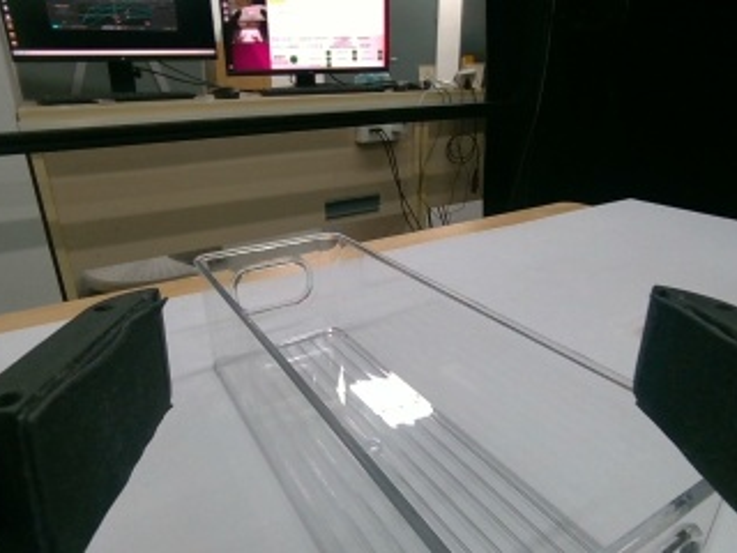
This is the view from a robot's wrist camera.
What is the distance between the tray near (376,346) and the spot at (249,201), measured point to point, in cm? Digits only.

128.7

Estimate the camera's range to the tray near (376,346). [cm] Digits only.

33.7

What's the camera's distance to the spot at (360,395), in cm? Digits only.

29.1

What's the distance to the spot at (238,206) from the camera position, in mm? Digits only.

1522

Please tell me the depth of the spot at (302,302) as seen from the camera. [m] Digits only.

0.359

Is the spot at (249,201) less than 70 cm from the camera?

nope

